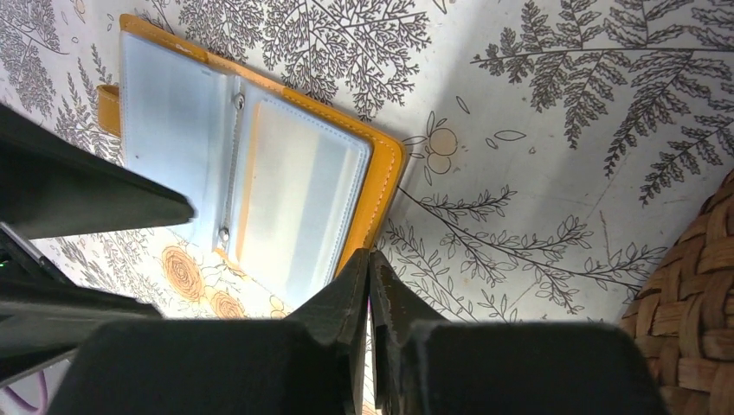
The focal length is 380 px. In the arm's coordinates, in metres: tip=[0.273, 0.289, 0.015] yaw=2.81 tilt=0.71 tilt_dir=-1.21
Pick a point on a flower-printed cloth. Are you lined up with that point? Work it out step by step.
Flower-printed cloth: pixel (554, 101)
Spot straight below the gripper: (380, 248)
Gap right in the image ≈ 0.058 m
Gap up in the image ≈ 0.061 m
Image right, in the arm's axes = (cos(yaw), sin(yaw)) = (cos(2.81), sin(2.81)) = (-0.946, 0.326)
Image up, in the arm's axes = (-sin(yaw), cos(yaw)) = (-0.326, -0.946)
Move = gap right · image right + gap up · image up = 0.058 · (-0.946, 0.326) + 0.061 · (-0.326, -0.946) = (-0.075, -0.039) m
Goal = tip + move = (0.273, 0.289) + (-0.075, -0.039) = (0.198, 0.250) m
Length of the move = √((-0.075)² + (-0.039)²) = 0.085 m
Lined up (within 0.02 m)? 0.085 ≥ 0.02, so no
